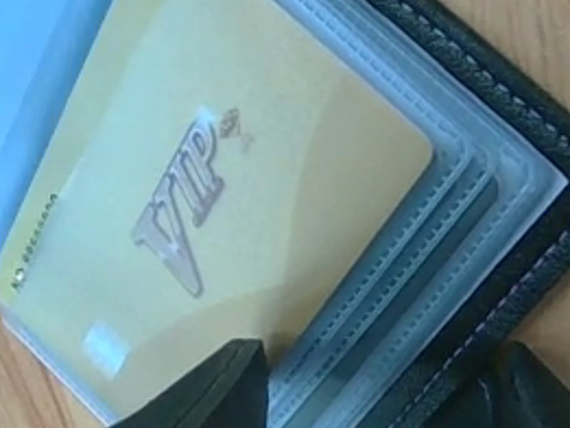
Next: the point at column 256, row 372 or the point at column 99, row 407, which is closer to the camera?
the point at column 256, row 372

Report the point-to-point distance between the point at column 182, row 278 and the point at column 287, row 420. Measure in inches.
1.1 inches

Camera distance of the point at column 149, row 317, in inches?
6.3 inches

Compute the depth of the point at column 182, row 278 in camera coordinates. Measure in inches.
6.1 inches

